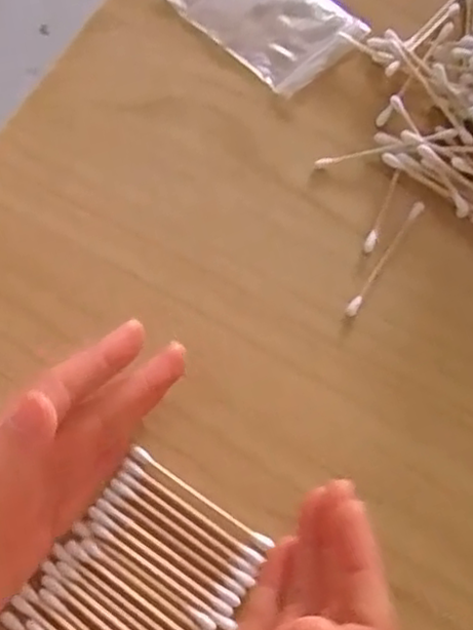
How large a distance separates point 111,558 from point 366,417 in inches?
4.90

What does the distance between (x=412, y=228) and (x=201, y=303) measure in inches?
4.29

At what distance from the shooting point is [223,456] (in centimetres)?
31.3

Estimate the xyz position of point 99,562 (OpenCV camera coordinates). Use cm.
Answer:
(-5.5, 10.0, 28.9)

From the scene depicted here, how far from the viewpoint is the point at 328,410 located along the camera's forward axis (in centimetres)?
32.4

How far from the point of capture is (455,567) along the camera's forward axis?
30.4 centimetres

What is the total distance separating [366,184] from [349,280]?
54 mm

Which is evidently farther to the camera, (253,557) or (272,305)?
(272,305)

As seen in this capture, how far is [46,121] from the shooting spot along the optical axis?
363 mm

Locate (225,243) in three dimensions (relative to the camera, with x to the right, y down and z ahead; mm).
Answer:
(-6, -34, 350)

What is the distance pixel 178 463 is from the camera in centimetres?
30.9

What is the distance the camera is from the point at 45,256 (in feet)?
1.11

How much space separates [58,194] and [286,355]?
0.442 feet

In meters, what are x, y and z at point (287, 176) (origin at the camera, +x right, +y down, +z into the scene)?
(0.025, -0.068, 0.365)

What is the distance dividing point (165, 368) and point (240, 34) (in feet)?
0.66

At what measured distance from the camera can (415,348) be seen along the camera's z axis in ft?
1.11

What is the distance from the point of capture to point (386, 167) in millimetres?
367

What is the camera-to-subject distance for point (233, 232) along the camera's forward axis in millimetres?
352

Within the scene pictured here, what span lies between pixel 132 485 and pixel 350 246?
0.15 meters
